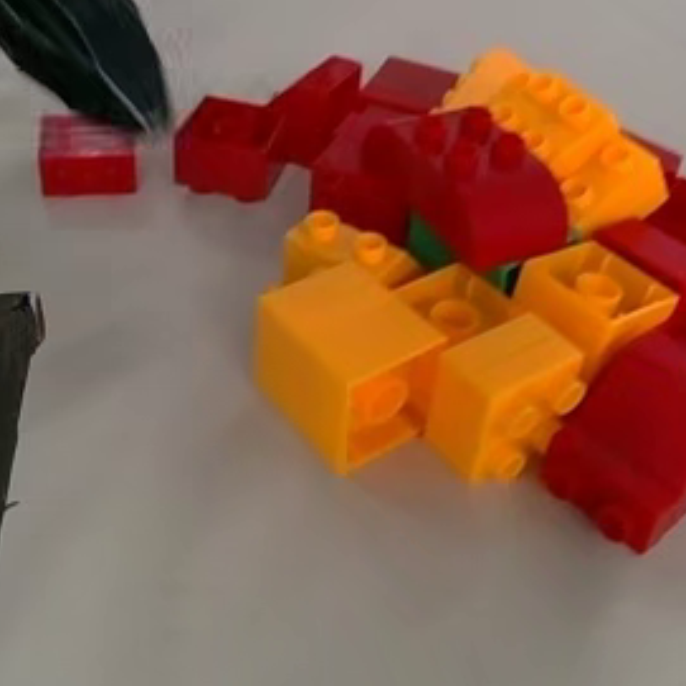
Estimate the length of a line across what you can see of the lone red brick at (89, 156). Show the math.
Actual size ≈ 3.0 cm
Opposite edges: (39, 156), (137, 156)
Apparent size = 137 - 39 = 98 px
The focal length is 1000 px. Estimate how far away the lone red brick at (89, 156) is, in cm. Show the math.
Distance = focal length · actual size / apparent size = 1000 · 3.0 / 98 = 30.6 cm
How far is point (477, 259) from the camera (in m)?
0.258
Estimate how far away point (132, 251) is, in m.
0.299
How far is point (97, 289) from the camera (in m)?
0.283
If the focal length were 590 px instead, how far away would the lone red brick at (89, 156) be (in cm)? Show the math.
Distance = focal length · actual size / apparent size = 590 · 3.0 / 98 = 18.1 cm
